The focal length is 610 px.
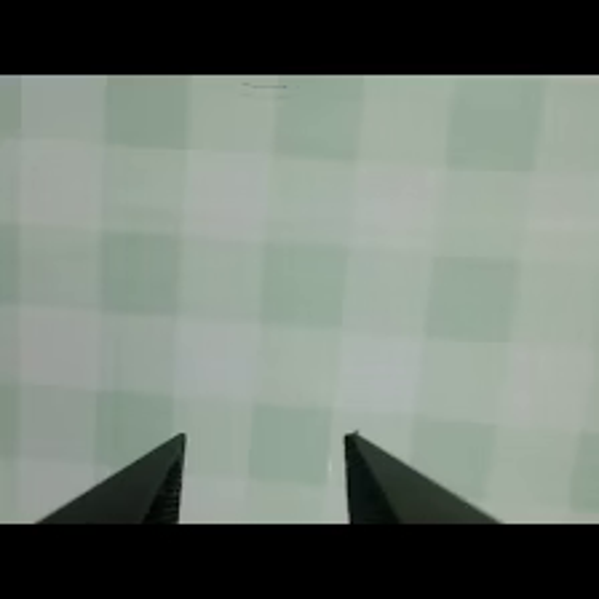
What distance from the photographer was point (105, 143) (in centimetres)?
28.8

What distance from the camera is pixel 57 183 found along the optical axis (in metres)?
0.293

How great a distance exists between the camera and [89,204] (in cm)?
29.4

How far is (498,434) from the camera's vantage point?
29.8cm

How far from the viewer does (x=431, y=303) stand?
0.957 ft

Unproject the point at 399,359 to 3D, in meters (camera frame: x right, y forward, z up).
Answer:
(0.068, 0.297, -0.013)

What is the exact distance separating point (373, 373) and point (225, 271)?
0.285 ft

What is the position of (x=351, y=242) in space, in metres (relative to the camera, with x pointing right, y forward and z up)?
(0.044, 0.290, 0.043)

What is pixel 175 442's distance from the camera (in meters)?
0.185

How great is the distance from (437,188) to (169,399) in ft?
0.538

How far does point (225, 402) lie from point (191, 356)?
29 mm

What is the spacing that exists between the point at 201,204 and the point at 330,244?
2.51 inches

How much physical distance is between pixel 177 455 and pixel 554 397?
0.202 metres

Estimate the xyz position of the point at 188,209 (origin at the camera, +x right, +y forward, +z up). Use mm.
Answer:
(-34, 292, 59)

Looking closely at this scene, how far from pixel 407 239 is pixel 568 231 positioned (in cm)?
7.2

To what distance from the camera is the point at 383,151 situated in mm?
281

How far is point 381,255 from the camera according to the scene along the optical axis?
29.0cm

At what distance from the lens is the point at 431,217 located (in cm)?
28.5
